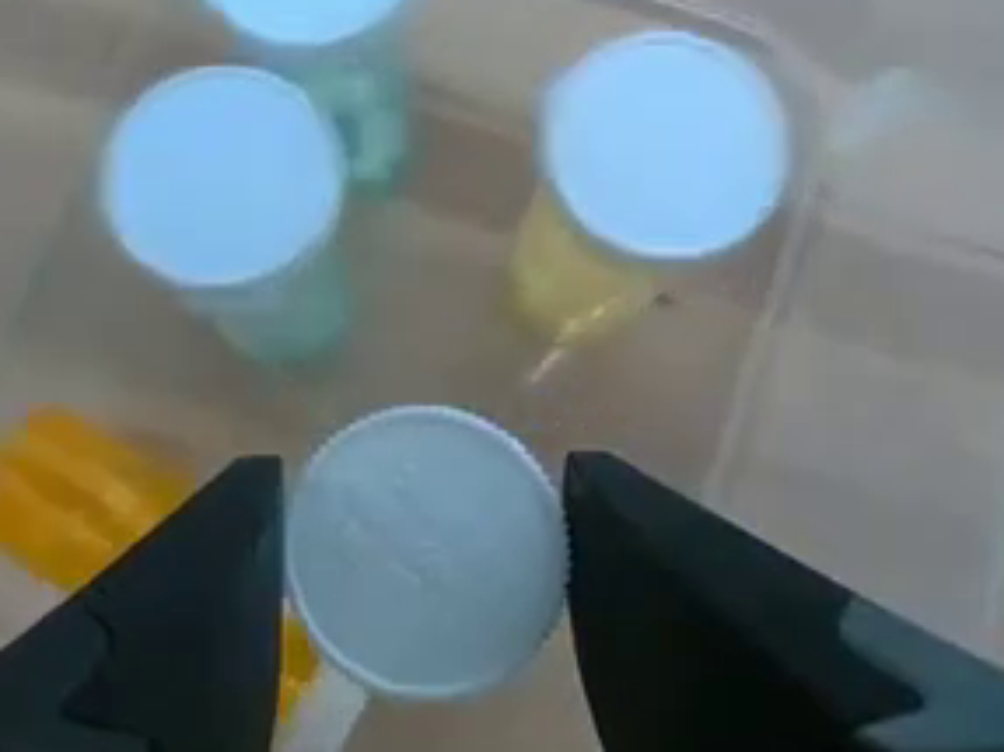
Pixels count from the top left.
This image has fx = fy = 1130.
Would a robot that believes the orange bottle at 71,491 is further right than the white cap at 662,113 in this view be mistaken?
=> Yes.
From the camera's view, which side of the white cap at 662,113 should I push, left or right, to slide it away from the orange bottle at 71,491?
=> Left.
